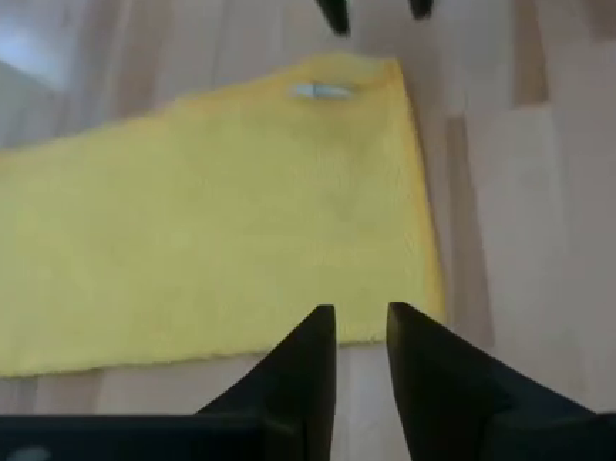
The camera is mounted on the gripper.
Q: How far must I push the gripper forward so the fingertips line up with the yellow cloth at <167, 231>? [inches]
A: 5.9 inches
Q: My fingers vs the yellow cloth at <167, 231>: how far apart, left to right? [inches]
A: 3.7 inches left
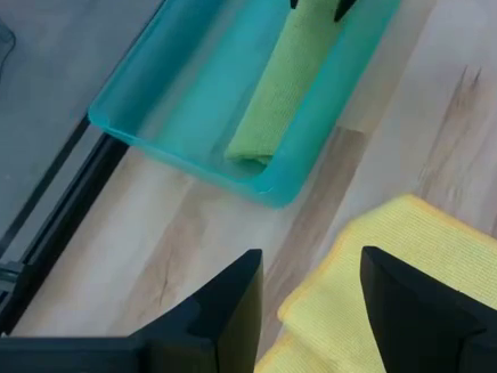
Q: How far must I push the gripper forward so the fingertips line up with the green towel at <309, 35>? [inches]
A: 9.0 inches
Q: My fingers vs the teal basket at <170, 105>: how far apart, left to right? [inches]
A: 4.5 inches left
